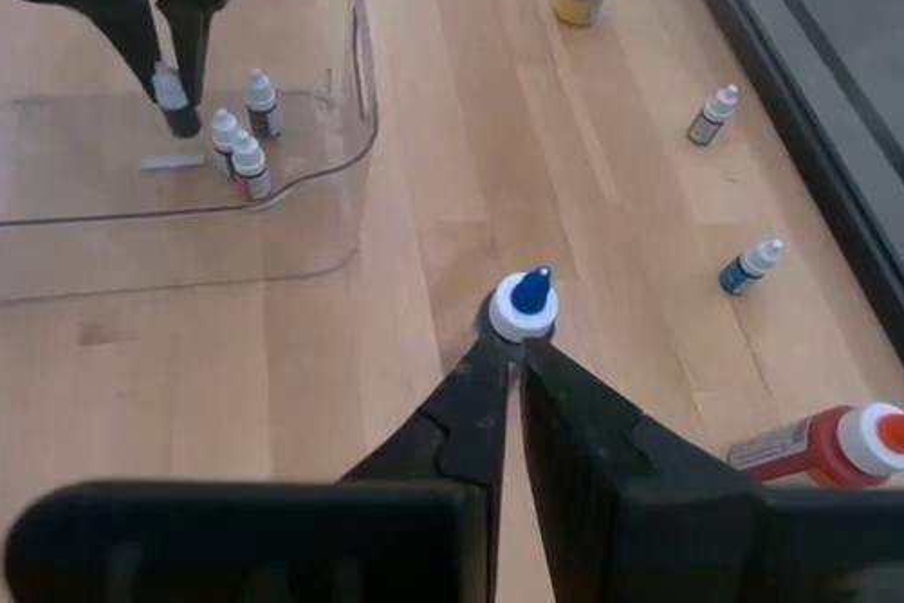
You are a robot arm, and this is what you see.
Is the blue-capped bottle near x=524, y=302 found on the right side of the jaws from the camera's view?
Yep
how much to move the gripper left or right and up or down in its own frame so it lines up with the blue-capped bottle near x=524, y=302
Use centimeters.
The gripper should go 1.6 cm to the right and 3.7 cm down.
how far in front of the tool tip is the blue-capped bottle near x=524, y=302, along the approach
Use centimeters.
Close to 12.3 cm.
